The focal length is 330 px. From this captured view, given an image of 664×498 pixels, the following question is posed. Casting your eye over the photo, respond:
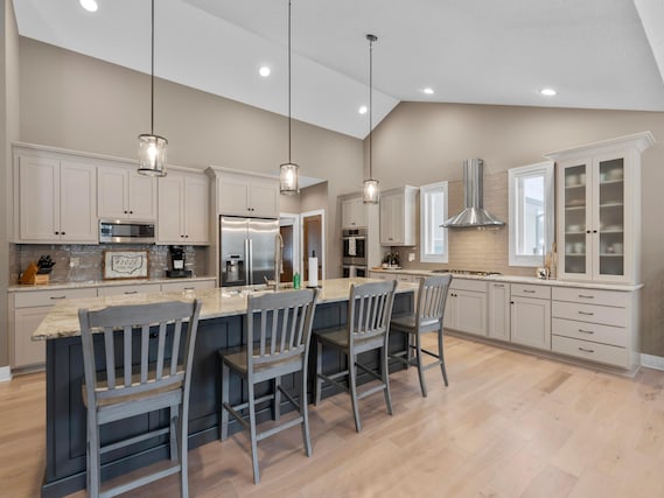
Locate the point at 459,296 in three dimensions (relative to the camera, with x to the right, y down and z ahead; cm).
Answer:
(182, 68, 475)

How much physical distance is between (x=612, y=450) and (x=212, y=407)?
266cm

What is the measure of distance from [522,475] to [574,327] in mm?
2350

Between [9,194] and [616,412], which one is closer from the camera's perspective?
[616,412]

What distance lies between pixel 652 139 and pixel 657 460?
3116 mm

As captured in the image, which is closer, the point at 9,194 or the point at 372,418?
the point at 372,418

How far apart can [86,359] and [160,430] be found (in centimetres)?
73

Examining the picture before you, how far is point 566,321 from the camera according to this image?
3697 millimetres

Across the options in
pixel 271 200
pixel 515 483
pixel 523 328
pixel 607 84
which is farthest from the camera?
pixel 271 200

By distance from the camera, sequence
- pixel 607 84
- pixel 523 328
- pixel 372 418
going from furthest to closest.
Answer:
1. pixel 523 328
2. pixel 607 84
3. pixel 372 418

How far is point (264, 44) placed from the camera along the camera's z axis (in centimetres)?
445

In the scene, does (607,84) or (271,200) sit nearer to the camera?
(607,84)

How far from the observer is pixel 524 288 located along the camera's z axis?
13.2ft

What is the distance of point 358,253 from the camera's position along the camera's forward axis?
20.7 ft

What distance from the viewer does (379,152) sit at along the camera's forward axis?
6.75 m

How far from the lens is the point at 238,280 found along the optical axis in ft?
15.9

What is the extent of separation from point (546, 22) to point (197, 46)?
3935mm

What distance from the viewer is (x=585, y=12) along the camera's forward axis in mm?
2314

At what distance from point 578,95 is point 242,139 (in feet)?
15.0

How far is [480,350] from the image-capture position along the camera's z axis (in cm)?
425

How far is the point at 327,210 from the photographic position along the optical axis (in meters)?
6.55

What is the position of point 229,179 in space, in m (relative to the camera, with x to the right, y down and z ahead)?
(-1.47, -1.00, 4.79)

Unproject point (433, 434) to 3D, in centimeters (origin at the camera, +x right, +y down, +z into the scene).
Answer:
(72, 132, 236)
